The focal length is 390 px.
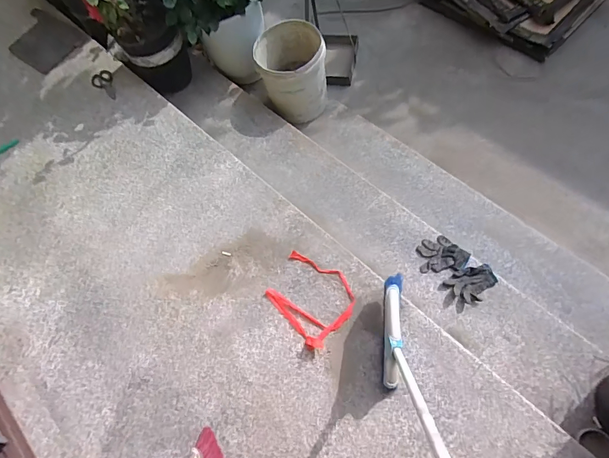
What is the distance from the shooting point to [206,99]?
196.0cm

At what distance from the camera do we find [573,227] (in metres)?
1.664

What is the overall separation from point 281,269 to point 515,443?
84.9cm

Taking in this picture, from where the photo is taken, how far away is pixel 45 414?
127.4cm

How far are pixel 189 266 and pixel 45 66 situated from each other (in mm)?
1398

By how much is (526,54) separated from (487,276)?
1.405 m

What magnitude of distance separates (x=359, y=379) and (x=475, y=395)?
33.4cm

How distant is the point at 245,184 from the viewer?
152.0 centimetres

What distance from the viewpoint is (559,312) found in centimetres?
144.7

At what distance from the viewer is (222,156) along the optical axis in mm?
1601

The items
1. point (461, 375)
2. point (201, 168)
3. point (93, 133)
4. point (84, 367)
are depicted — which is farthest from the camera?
point (93, 133)

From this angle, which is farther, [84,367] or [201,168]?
[201,168]

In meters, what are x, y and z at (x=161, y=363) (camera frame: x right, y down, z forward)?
(-0.478, 0.448, 1.288)

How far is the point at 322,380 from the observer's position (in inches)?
46.99

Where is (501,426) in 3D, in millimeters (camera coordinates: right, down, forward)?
(550, 551, 1078)

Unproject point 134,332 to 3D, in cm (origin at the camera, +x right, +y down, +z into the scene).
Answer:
(-59.1, 35.9, 134.6)

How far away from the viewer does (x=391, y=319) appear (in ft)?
3.432

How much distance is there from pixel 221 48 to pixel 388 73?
3.006 feet

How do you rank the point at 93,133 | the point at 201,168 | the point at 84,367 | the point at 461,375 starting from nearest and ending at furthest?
the point at 461,375
the point at 84,367
the point at 201,168
the point at 93,133

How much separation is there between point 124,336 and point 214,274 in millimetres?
371

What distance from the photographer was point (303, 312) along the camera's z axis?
50.39 inches

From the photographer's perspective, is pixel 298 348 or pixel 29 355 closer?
pixel 298 348
